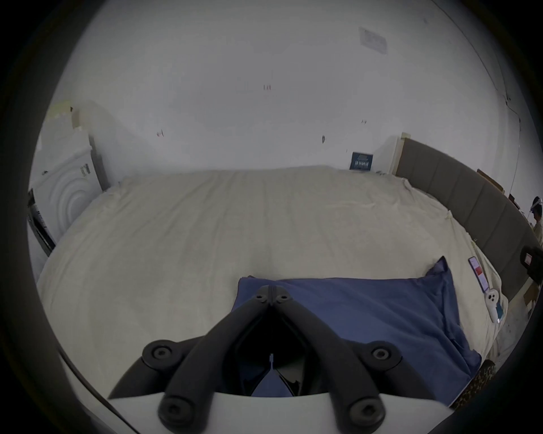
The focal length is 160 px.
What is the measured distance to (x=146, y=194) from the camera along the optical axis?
58.8cm

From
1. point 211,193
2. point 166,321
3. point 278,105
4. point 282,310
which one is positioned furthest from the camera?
point 278,105

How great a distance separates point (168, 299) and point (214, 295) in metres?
0.098

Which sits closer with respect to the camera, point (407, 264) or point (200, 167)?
point (407, 264)

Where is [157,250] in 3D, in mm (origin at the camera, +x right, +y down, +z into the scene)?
(-292, 83, 338)

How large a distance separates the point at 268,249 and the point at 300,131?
0.729 metres

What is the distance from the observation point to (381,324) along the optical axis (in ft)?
0.685

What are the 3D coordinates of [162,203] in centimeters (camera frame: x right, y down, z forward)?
(-42.3, -5.5, 52.4)

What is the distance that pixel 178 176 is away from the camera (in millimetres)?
761

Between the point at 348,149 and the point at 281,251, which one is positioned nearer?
the point at 281,251

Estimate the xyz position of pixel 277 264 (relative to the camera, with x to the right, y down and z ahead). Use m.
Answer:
(0.012, 0.101, 0.332)

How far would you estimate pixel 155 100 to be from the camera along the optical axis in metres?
0.583

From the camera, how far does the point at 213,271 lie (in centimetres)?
30.7

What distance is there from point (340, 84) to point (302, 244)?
3.001 feet

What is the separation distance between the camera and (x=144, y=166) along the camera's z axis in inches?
31.42

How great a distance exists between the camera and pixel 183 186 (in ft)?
2.132

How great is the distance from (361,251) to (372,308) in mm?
157

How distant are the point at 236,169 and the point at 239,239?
62.3cm

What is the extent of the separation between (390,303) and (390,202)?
1.597ft

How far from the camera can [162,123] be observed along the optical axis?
67.5 cm

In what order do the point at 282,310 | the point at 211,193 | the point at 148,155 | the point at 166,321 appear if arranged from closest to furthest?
the point at 282,310 → the point at 166,321 → the point at 211,193 → the point at 148,155

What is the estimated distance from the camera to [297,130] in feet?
2.630
